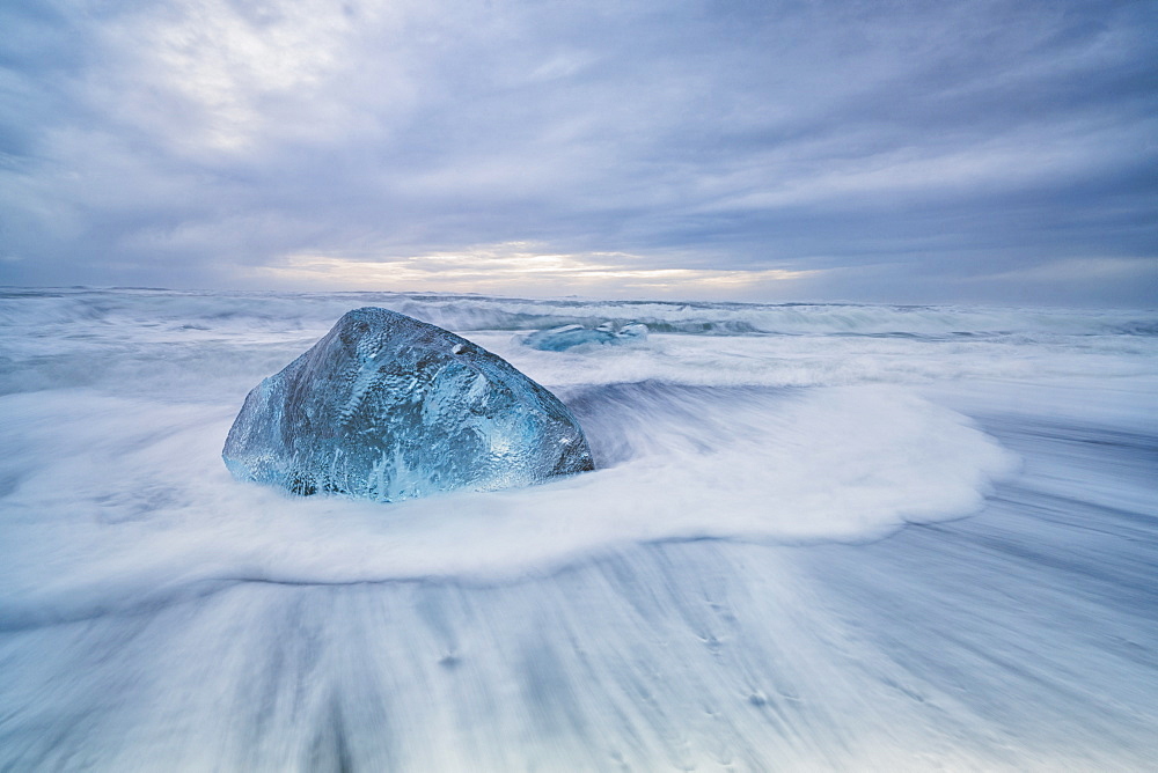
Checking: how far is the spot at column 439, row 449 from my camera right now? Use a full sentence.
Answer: The spot at column 439, row 449 is at a depth of 1.98 m.
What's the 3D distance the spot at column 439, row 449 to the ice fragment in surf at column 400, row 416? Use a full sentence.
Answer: Going straight from the spot at column 439, row 449 to the ice fragment in surf at column 400, row 416 covers 0.16 m.
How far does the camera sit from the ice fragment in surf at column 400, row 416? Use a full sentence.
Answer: Measured from the camera, the ice fragment in surf at column 400, row 416 is 1.98 m away.
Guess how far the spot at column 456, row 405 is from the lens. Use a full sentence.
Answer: The depth of the spot at column 456, row 405 is 2.01 m.
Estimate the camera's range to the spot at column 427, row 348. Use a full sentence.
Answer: The camera's distance to the spot at column 427, row 348 comes out to 2.08 m.
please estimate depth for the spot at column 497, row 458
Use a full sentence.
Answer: Looking through the camera, the spot at column 497, row 458 is about 2.03 m away.
